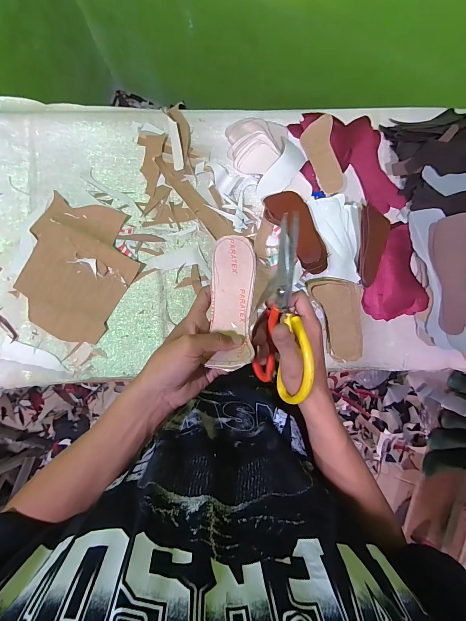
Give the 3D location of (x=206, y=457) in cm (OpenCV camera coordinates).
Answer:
(-2.7, 15.2, 30.7)

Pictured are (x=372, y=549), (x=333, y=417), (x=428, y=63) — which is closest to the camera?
(x=372, y=549)

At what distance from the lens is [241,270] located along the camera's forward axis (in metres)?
0.336

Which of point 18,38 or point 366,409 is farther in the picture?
point 366,409

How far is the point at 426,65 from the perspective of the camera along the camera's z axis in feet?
2.843

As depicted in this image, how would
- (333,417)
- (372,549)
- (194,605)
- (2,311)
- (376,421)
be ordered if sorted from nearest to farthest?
(194,605), (372,549), (333,417), (2,311), (376,421)

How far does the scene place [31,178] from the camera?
0.666 metres

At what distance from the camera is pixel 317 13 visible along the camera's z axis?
84.6 cm

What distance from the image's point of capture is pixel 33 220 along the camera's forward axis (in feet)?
2.167

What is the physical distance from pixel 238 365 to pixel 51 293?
1.835 feet

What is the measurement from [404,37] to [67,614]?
130.5cm

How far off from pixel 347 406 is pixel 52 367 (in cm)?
126.5

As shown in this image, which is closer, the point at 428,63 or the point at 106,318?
the point at 106,318

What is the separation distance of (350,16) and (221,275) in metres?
1.000

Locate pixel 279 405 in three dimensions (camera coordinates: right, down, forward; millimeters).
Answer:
(64, 129, 404)

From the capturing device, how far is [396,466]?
1.430 m

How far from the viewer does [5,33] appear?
0.854 metres

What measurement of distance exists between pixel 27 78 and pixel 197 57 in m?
0.581

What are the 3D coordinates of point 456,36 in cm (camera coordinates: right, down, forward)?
(59.9, -73.2, 79.2)

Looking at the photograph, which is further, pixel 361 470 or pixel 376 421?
pixel 376 421

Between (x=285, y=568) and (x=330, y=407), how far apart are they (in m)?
0.169

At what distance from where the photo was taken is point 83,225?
0.662 metres

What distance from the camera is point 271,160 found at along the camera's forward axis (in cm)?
65.1
